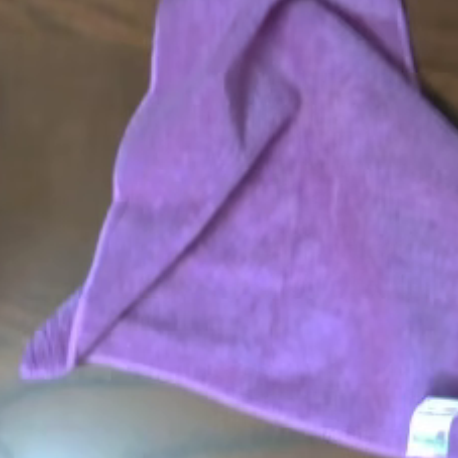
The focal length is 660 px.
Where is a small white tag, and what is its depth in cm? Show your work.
Location: (440, 408)
Endpoints: (420, 457), (445, 398)
Apparent span = √((445 - 420)² + (457 - 398)²) = 64 px
Physical span ≈ 3.2 cm
Distance = focal length · physical span / apparent span = 660 · 3.2 / 64 = 33.0 cm
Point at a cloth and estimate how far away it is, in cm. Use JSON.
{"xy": [319, 283], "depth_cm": 34.3}
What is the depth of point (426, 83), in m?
0.357
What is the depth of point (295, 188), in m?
0.349
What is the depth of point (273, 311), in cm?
34.3
